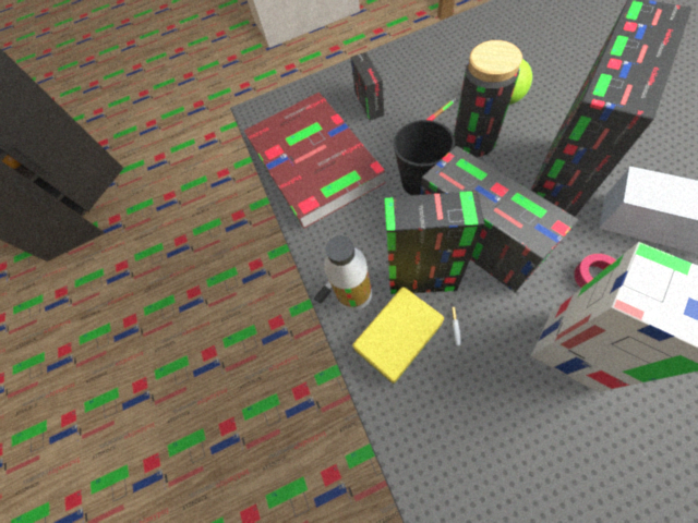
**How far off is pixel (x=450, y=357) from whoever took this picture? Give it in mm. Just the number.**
449

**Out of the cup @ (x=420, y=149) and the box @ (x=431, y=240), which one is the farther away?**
cup

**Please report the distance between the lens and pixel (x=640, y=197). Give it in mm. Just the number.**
442

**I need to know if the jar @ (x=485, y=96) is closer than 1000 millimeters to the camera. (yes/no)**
Yes

